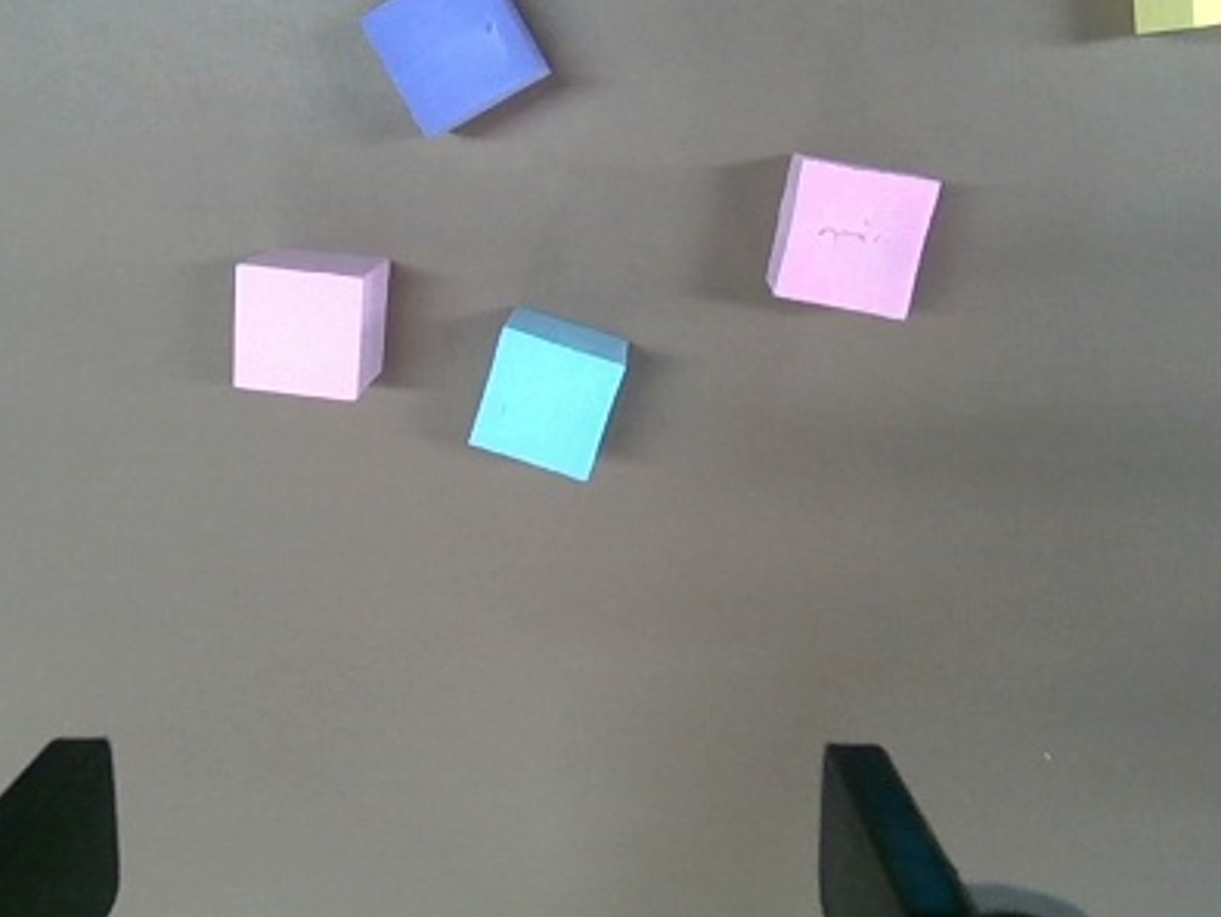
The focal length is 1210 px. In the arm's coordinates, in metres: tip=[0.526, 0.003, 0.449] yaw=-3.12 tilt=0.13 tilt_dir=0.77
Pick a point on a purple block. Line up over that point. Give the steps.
Purple block: at (454, 44)
Spot straight below the gripper: (605, 326)
Error right in the picture ≈ -0.063 m
Error up in the picture ≈ 0.135 m
Picture right, in the arm's axes = (cos(yaw), sin(yaw)) = (cos(-3.12), sin(-3.12)) = (-1.000, -0.022)
Picture up, in the arm's axes = (-sin(yaw), cos(yaw)) = (0.022, -1.000)
Move = error right × picture right + error up × picture up = -0.063 × (-1.000, -0.022) + 0.135 × (0.022, -1.000) = (0.066, -0.134) m
Goal = tip + move = (0.526, 0.003) + (0.066, -0.134) = (0.592, -0.131) m
Length of the move = √(0.066² + (-0.134)²) = 0.149 m
Lined up already (within 0.02 m)? 0.149 ≥ 0.02, so no
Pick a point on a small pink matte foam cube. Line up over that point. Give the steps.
Small pink matte foam cube: at (853, 224)
Spot straight below the gripper: (605, 326)
Error right in the picture ≈ 0.113 m
Error up in the picture ≈ 0.054 m
Picture right, in the arm's axes = (cos(yaw), sin(yaw)) = (cos(-3.12), sin(-3.12)) = (-1.000, -0.022)
Picture up, in the arm's axes = (-sin(yaw), cos(yaw)) = (0.022, -1.000)
Move = error right × picture right + error up × picture up = 0.113 × (-1.000, -0.022) + 0.054 × (0.022, -1.000) = (-0.112, -0.056) m
Goal = tip + move = (0.526, 0.003) + (-0.112, -0.056) = (0.414, -0.053) m
Length of the move = √((-0.112)² + (-0.056)²) = 0.125 m
Lined up already (within 0.02 m)? 0.125 ≥ 0.02, so no
